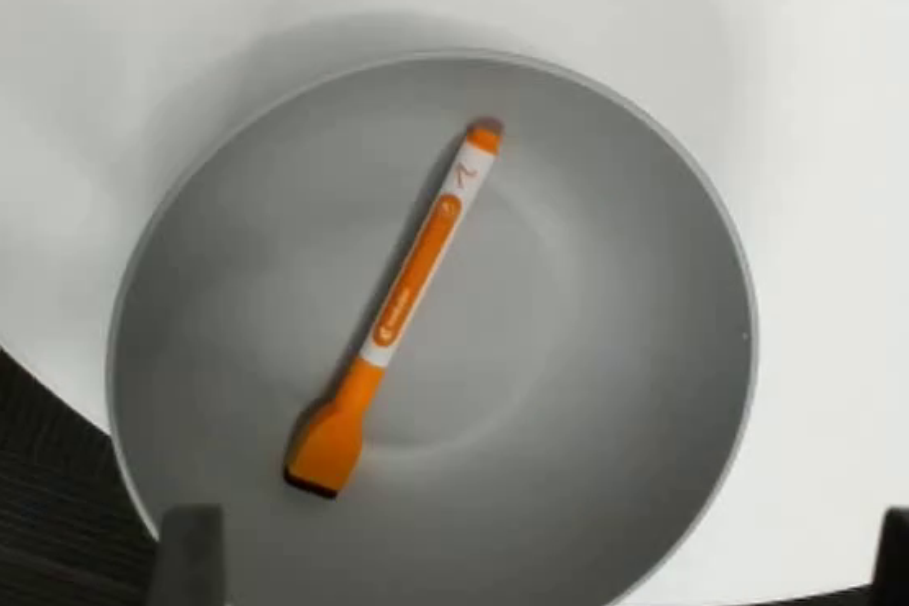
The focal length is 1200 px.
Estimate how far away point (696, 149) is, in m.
0.361
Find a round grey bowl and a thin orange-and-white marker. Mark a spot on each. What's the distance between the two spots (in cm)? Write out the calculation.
Round grey bowl: at (588, 387), depth ~ 37.5 cm
Thin orange-and-white marker: at (410, 272), depth ~ 35.0 cm
Offset in the image plane ~ 6.6 cm
Depth offset = 37.5 - 35.0 = 2.5 cm
Distance = sqrt(offset in the image plane**2 + depth offset**2) = sqrt(6.6**2 + 2.5**2) = 7.1 cm
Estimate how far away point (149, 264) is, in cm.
29.9
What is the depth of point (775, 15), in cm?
34.8
